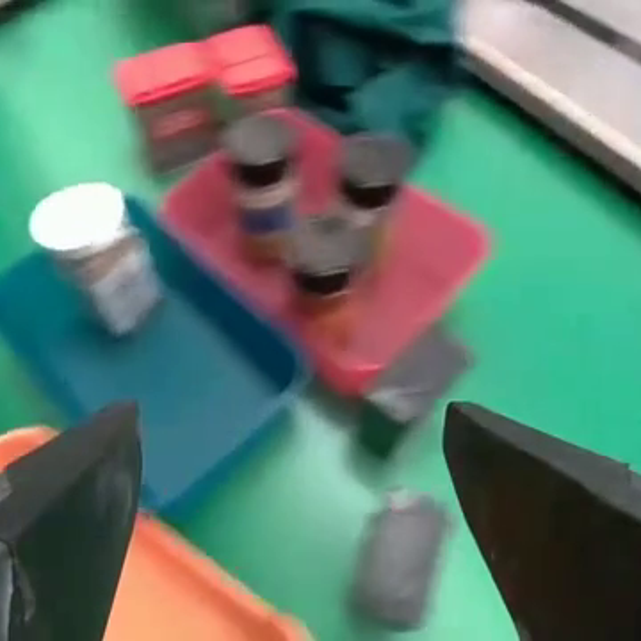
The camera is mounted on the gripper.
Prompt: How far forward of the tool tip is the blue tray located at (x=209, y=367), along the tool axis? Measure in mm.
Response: 266 mm.

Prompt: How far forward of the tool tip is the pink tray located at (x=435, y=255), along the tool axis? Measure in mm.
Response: 289 mm.

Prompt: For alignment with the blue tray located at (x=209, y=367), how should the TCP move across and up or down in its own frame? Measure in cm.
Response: Left 3.3 cm, down 11.2 cm.

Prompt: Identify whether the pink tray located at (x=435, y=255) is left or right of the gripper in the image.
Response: Right.

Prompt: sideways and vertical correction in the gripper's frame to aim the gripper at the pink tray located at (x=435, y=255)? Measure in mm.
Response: Right 121 mm, down 39 mm.

